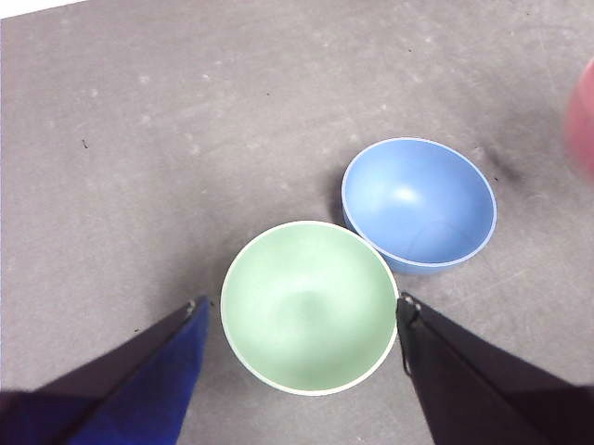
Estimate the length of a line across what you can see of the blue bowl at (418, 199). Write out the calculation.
Real size ≈ 14.9 cm
Edge pixels: (364, 150), (472, 255)
Size in pixels = √((472 - 364)² + (255 - 150)²) = 151 px
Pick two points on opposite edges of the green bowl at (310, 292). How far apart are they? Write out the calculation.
Real size ≈ 14.9 cm
Edge pixels: (309, 222), (309, 394)
Size in pixels = 394 - 222 = 172 px
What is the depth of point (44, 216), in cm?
46.8
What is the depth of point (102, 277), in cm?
43.5
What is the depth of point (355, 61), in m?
0.62
